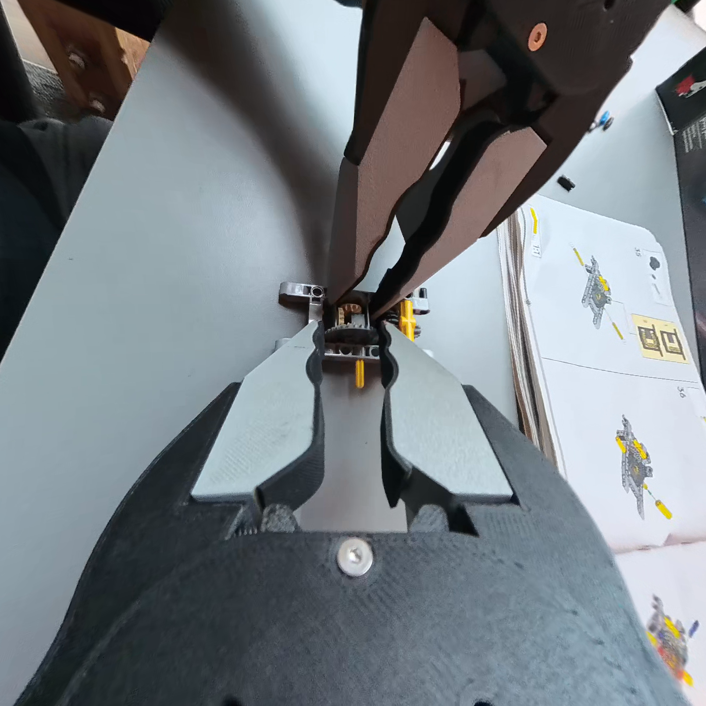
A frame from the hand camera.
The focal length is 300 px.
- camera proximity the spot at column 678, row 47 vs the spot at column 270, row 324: spot at column 270, row 324
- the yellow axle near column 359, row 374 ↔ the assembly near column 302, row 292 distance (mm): 54
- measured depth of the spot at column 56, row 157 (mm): 236
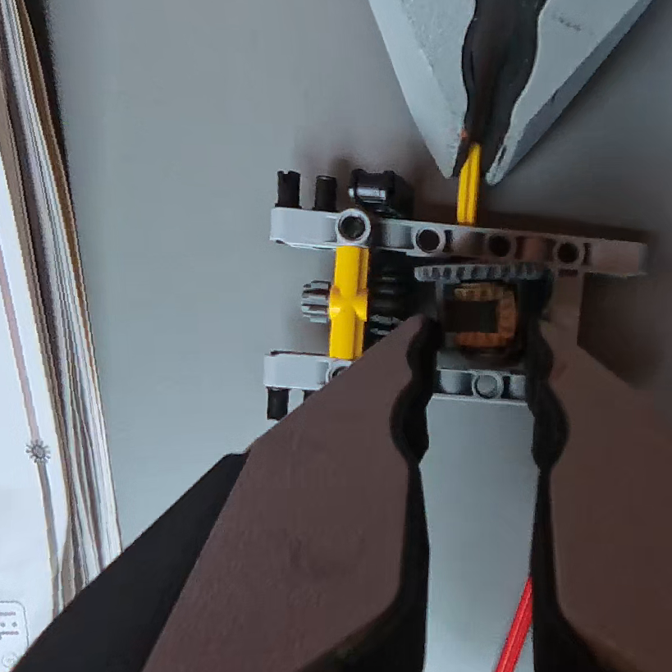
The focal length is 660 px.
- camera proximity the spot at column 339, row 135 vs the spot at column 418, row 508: spot at column 418, row 508
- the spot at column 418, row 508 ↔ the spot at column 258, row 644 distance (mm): 27
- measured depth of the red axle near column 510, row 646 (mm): 162
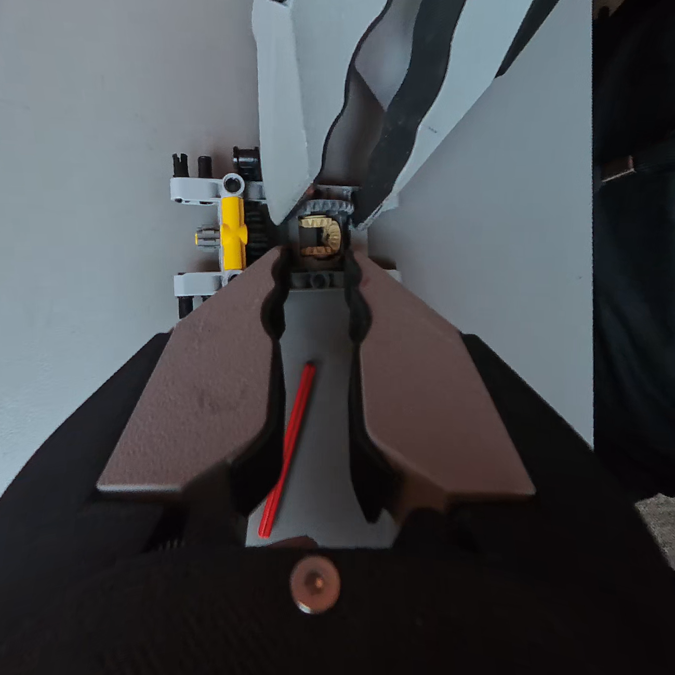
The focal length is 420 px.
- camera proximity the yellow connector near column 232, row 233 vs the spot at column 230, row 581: spot at column 230, row 581
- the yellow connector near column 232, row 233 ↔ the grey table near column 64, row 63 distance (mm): 90
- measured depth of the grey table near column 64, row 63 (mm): 136
